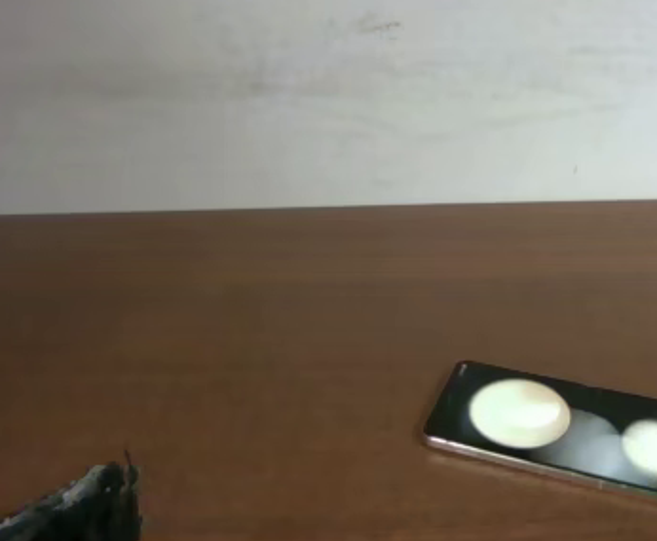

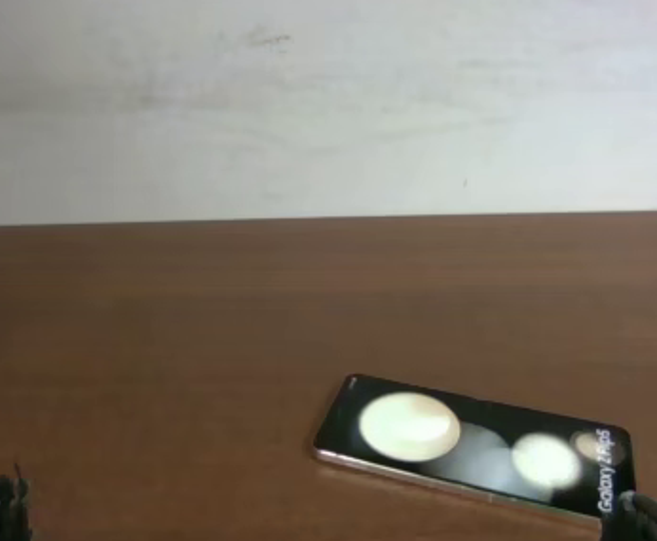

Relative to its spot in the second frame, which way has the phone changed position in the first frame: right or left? right
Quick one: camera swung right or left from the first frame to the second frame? right
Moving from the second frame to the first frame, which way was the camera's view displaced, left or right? left
